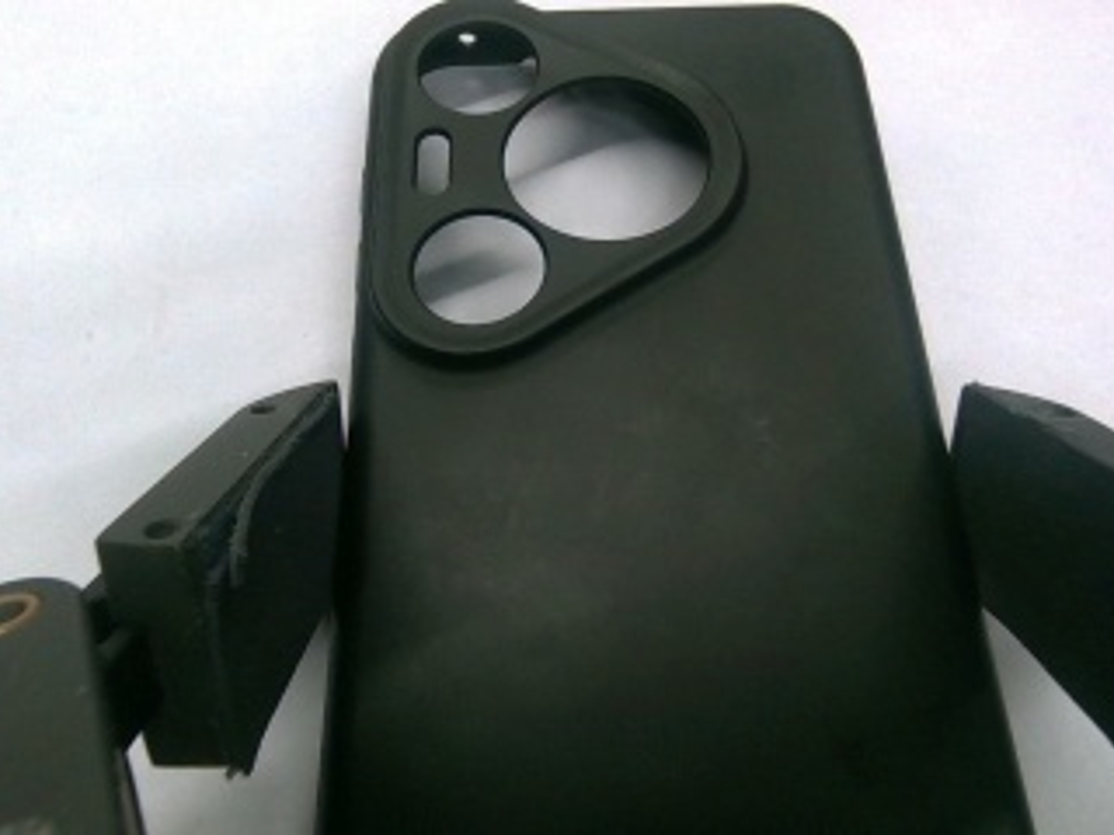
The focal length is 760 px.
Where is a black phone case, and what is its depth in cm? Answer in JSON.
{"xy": [663, 648], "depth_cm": 7.8}
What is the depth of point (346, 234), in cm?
11.7
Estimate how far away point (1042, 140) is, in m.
0.122
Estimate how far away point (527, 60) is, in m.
0.109
